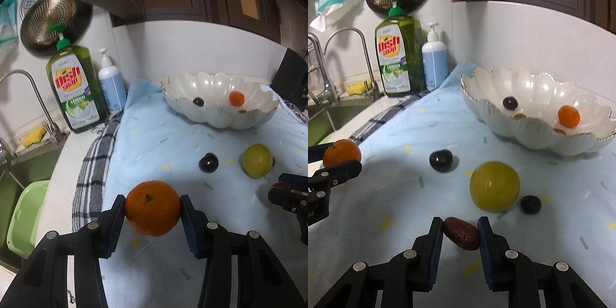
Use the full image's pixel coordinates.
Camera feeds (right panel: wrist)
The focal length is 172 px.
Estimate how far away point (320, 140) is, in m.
0.524
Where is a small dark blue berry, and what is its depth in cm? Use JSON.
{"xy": [531, 204], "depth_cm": 16.0}
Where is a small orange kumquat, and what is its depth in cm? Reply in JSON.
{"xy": [568, 116], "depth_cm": 24.7}
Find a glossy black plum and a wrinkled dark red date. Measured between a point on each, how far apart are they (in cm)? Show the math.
Glossy black plum: pixel (441, 160), depth ≈ 19.5 cm
Wrinkled dark red date: pixel (461, 233), depth ≈ 10.7 cm
Gap across the image ≈ 5.9 cm
Depth gap = 19.5 - 10.7 = 8.8 cm
Distance = √(gap across the image² + depth gap²) = √(5.9² + 8.8²) = 10.6 cm
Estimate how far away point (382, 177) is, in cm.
20.0
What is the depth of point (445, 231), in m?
0.113
